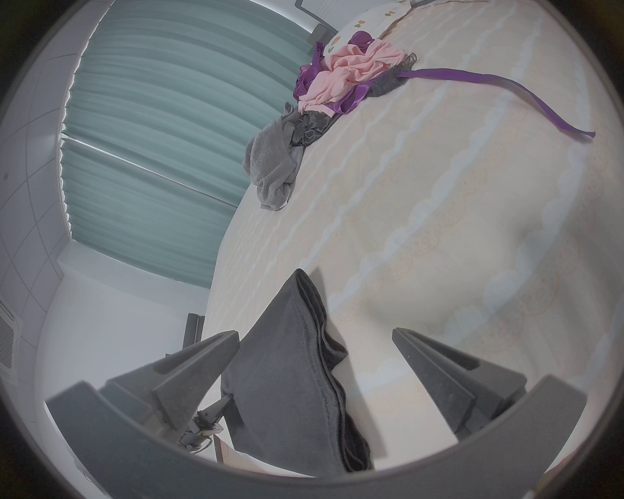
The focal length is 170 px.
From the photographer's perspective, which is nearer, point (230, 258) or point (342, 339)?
point (342, 339)

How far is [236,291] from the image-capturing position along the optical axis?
1.532 ft

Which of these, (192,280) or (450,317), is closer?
(450,317)

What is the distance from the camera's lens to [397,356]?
0.309 ft

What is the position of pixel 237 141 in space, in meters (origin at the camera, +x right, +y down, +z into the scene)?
(-0.641, -0.934, 1.233)

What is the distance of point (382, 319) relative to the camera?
11.4cm

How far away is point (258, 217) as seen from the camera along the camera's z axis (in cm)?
51.1

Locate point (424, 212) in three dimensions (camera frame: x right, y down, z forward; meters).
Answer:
(0.085, -0.028, 0.111)

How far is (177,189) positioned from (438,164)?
197.1 centimetres

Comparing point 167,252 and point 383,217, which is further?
point 167,252

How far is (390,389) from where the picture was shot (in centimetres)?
8.7

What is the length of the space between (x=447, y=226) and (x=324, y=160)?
24.3cm

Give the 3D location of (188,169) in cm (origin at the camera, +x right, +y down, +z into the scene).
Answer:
(-115.0, -74.6, 125.9)

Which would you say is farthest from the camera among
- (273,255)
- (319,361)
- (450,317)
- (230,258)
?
(230,258)

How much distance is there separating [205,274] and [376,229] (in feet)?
8.784

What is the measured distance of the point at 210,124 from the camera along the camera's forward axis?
1.062 meters

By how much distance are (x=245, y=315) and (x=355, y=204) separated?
32.0cm

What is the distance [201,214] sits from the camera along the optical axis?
5.278 feet

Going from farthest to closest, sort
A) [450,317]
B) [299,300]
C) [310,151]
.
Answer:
[310,151]
[299,300]
[450,317]

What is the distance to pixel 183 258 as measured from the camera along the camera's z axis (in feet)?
6.392

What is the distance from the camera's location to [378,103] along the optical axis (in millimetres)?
198

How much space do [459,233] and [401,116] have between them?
6.47 inches

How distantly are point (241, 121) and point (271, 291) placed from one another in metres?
1.507
